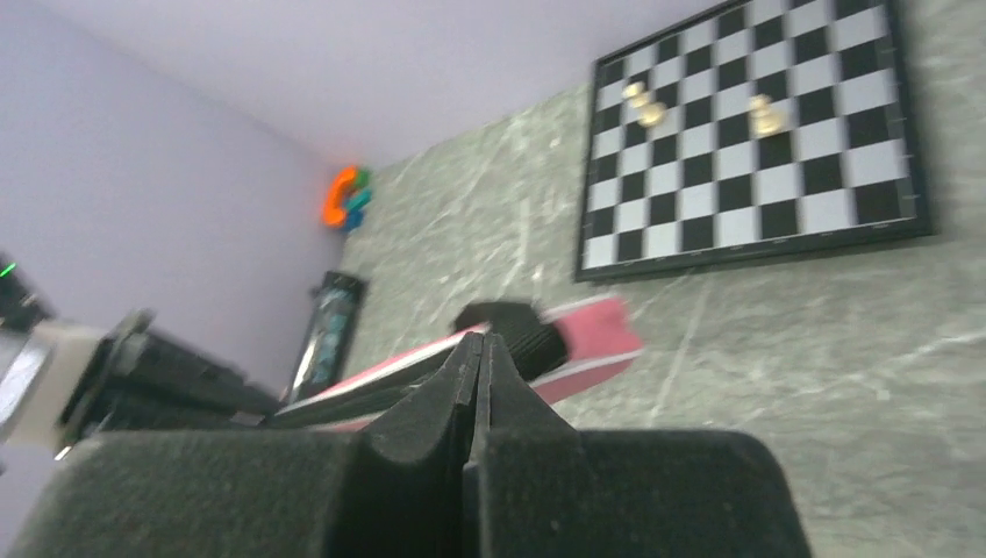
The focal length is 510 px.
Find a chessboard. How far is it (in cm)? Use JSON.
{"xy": [707, 194], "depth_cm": 49.4}
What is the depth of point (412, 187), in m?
0.910
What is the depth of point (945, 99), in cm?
40.6
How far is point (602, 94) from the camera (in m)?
0.638
